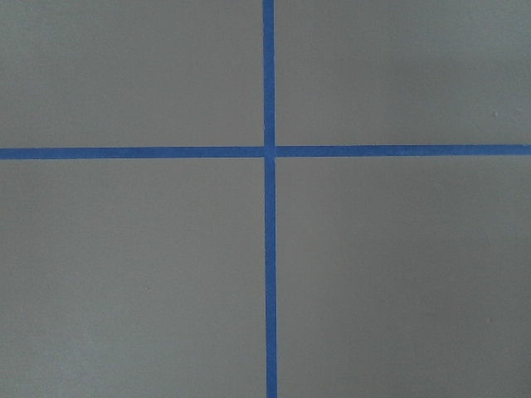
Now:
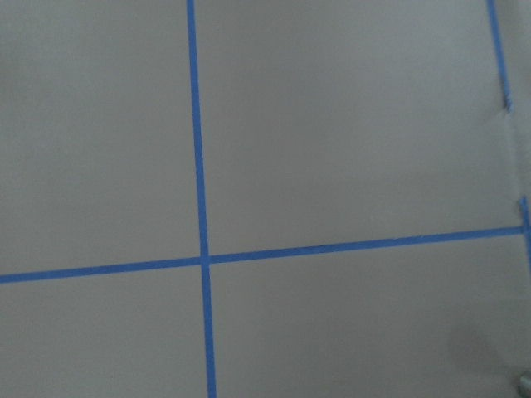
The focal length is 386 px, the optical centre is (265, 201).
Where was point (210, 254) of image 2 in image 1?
[277, 144]
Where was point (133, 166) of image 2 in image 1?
[176, 11]
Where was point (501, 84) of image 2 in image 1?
out of view
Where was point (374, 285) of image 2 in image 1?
[489, 202]
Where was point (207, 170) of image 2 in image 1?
[279, 26]
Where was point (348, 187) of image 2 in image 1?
[472, 67]
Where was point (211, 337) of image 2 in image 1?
[272, 249]
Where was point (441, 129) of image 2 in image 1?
out of view
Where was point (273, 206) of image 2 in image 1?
[367, 85]
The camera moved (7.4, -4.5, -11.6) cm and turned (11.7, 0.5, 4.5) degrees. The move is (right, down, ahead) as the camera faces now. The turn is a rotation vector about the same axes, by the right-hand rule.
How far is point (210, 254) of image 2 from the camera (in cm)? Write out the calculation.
Match in image 1: (277, 144)
Lens distortion: small
Without the rotation = (277, 144) rotated by (-11.7, -0.5, -4.5) degrees = (272, 223)
Parallax in x = 272 - 210 = 62 px
Pixels from centre = 272 - 265 = 7 px
Depth = (focal length × move right - pixels from centre × move ahead) / parallax = (386 × 7.4 - 7 × (-11.6)) / 62 = (2856.4 - (-81.2)) / 62 = 2937.6 / 62 = 47.4 cm
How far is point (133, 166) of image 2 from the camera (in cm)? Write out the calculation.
Match in image 1: (176, 11)
Lens distortion: small
Without the rotation = (176, 11) rotated by (-11.7, -0.5, -4.5) degrees = (168, 108)
Parallax in y = 108 - 166 = -58 px
Pixels from centre = 108 - 201 = -93 px
Depth = (focal length × move down - pixels from centre × move ahead) / parallax = (386 × (-4.5) - (-93) × (-11.6)) / (-58) = (-1737 - 1078.8) / (-58) = -2815.8 / (-58) = 48.5 cm
